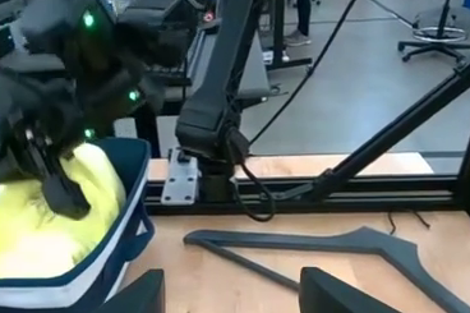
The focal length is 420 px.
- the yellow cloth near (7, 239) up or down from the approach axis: Down
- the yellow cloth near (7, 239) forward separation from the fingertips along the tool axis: 26.7 cm
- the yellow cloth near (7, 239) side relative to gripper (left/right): Left
